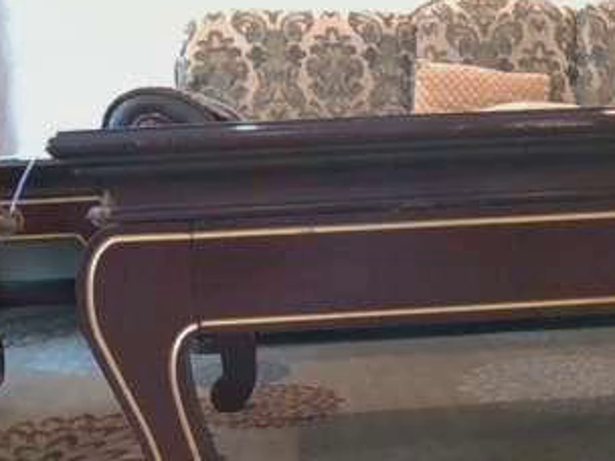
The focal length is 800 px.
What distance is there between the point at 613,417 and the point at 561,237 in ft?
2.260

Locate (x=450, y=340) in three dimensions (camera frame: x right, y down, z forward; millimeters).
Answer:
(371, 287, 2040)

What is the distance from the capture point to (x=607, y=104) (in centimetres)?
261.8

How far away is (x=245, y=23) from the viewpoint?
8.722 feet

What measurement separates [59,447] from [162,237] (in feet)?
2.440

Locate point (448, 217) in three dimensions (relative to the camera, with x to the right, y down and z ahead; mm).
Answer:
(146, -12, 828)

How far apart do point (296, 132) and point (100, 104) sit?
2.317 meters

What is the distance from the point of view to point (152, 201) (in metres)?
0.820

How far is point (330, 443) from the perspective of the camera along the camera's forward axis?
1336 mm

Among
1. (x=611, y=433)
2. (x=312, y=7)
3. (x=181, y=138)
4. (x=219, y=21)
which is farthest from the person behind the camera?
(x=312, y=7)

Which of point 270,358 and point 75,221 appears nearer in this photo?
point 270,358

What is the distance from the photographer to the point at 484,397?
60.88 inches

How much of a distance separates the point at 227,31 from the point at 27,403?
142.6 centimetres

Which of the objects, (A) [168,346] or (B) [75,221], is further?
(B) [75,221]

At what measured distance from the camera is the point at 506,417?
4.630 feet

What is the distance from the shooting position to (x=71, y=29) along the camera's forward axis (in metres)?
2.947

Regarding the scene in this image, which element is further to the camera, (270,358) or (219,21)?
(219,21)

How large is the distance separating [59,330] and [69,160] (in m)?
1.817

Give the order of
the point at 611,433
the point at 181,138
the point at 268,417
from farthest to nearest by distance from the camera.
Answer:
the point at 268,417, the point at 611,433, the point at 181,138

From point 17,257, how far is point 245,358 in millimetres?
1593

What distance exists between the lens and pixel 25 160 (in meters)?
2.152

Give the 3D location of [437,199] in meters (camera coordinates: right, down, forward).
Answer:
(0.134, -0.031, 0.825)

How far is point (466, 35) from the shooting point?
2.675 meters
